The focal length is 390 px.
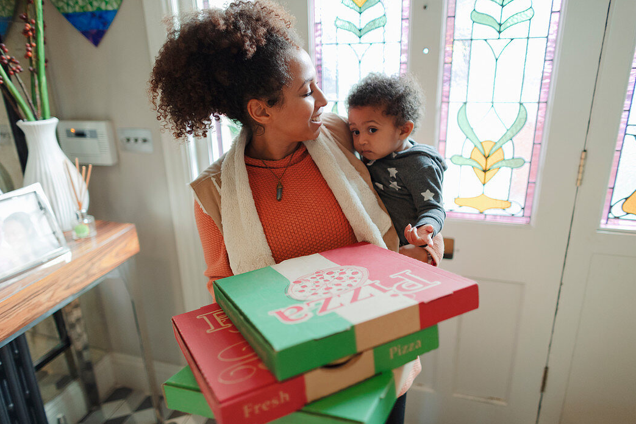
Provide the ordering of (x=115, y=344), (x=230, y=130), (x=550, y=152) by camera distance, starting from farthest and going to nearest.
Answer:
(x=115, y=344) → (x=230, y=130) → (x=550, y=152)

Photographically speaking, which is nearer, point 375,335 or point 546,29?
point 375,335

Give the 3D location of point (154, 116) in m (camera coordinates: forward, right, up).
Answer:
(1.51, -0.63, 0.37)

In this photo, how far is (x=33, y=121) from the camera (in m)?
1.30

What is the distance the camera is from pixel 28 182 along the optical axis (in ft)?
4.35

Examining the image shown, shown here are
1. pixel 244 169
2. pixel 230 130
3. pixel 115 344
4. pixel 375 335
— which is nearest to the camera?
pixel 375 335

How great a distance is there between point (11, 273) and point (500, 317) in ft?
5.09

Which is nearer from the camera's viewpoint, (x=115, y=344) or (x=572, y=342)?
(x=572, y=342)

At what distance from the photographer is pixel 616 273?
1.26m

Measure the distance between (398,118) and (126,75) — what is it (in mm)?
1090

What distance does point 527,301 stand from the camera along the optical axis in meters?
1.38

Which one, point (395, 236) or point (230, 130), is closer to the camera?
point (395, 236)

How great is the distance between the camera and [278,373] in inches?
21.7

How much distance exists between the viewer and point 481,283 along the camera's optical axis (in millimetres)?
1425

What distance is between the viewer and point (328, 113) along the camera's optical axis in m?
1.14

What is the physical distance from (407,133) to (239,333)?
0.67 meters

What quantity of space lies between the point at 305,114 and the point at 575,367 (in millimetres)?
1306

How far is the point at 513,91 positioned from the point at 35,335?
201cm

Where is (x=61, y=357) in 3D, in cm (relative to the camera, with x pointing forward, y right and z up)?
(171, -112, -63)

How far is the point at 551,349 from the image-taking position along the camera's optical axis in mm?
1397

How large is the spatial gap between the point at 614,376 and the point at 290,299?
134 cm

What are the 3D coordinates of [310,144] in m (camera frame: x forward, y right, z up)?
(1.03, -0.02, 0.18)

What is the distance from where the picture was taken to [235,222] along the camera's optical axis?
96 centimetres
